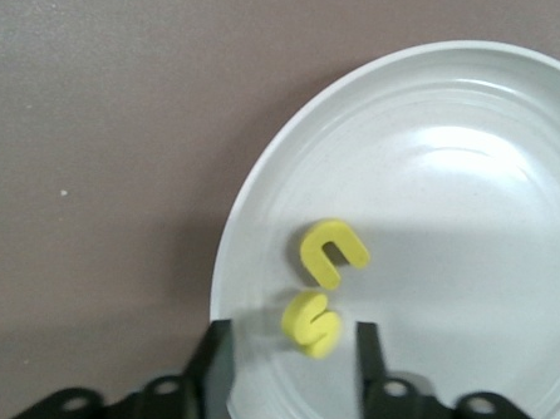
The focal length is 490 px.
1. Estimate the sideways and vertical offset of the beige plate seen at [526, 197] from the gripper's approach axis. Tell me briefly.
Shift 9.9 centimeters right and 4.3 centimeters up.
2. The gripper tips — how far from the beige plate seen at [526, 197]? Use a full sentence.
Distance from the claw tips to the beige plate seen at [526, 197] is estimated at 12.1 centimeters.
